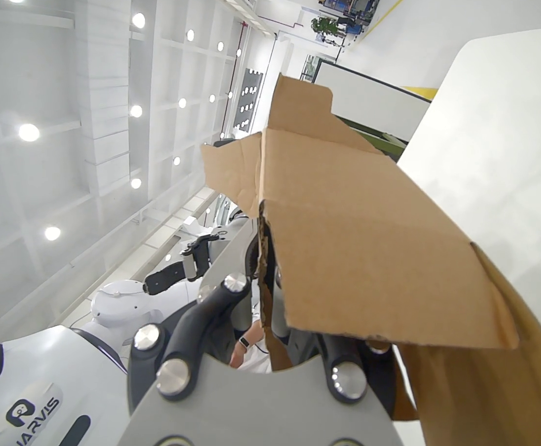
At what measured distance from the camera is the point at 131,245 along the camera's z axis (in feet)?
16.490

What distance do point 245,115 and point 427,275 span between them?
7040 mm

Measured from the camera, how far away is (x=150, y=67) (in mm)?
4050

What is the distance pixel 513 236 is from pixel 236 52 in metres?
7.393

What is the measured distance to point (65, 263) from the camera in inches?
158.37

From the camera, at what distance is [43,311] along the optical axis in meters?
3.784

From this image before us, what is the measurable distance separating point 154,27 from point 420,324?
546.3 centimetres

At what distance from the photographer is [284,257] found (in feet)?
0.245

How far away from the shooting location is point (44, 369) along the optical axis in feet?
1.077

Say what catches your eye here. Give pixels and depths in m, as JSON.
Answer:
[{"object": "carton", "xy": [356, 242], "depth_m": 0.084}]

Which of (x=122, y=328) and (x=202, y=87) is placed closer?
(x=122, y=328)

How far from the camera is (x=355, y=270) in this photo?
75 mm

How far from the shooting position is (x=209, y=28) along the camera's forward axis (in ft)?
15.695

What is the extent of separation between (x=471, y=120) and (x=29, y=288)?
552.4cm

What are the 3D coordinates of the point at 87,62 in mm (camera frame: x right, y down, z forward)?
(-2825, -2475, 3280)

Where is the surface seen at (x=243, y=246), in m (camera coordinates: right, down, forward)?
(-0.013, 0.010, 0.104)

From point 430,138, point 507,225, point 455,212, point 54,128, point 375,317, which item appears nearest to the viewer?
point 375,317

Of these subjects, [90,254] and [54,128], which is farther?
[90,254]
